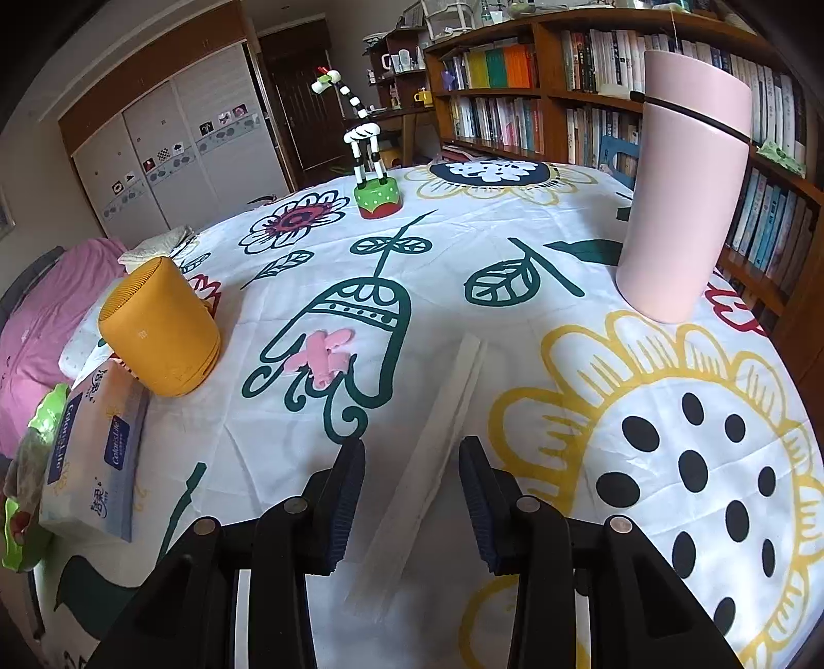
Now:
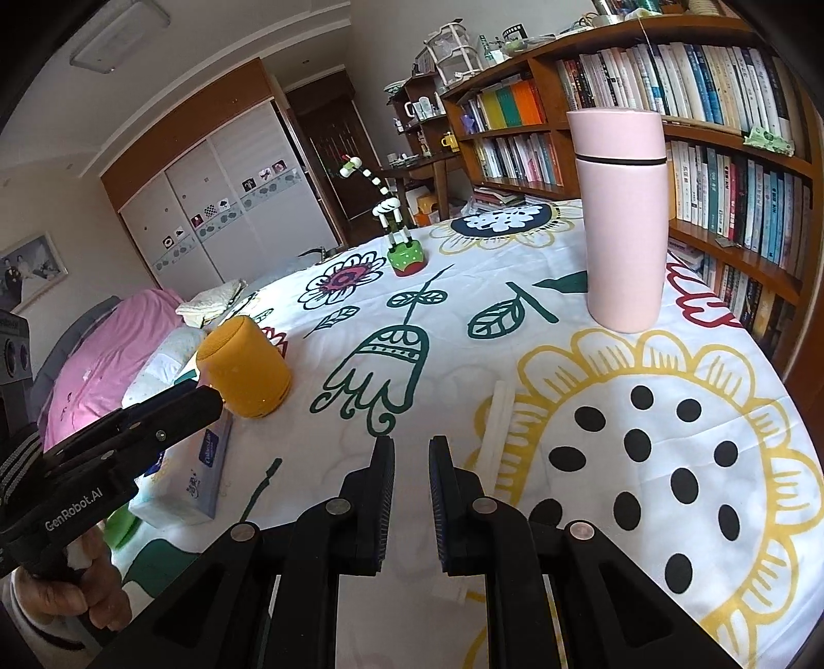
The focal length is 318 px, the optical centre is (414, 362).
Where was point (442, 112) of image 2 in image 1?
[420, 67]
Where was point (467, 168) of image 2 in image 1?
[439, 124]
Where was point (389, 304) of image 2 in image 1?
[353, 250]
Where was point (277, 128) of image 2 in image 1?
[244, 72]
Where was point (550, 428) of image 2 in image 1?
[595, 445]
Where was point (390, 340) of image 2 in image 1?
[355, 297]
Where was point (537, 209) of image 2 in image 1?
[532, 165]
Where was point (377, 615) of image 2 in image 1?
out of view
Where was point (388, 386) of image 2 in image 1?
[354, 364]
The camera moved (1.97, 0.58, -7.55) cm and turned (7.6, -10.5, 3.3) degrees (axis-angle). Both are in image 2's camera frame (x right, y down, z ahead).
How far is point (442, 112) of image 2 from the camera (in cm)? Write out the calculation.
In image 1: (420, 67)
Lens distortion: too large to triangulate
Depth ≈ 153.1 cm
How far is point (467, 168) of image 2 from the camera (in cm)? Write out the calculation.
In image 1: (439, 124)
Lens distortion: too large to triangulate
Depth ≈ 141.3 cm
